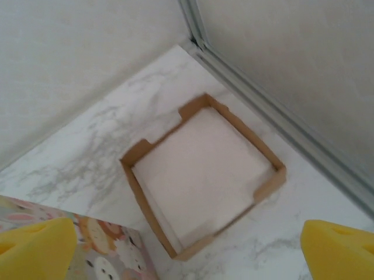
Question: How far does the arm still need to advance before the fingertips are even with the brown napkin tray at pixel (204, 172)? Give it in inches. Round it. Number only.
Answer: 11

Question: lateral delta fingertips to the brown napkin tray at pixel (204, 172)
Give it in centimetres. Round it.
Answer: right: 3

